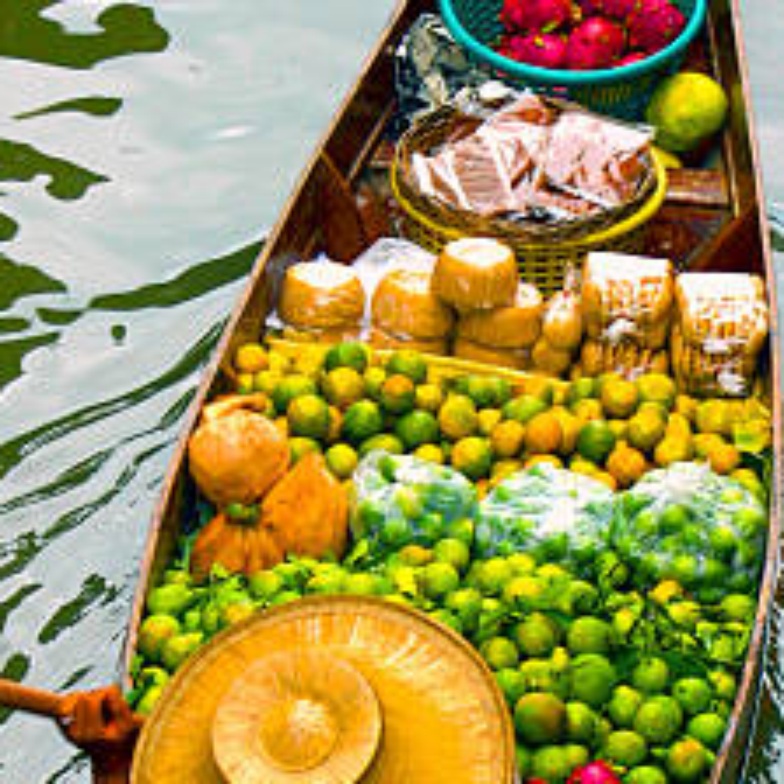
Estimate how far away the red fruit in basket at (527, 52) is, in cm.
616.0
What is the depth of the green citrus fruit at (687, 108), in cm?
607.4
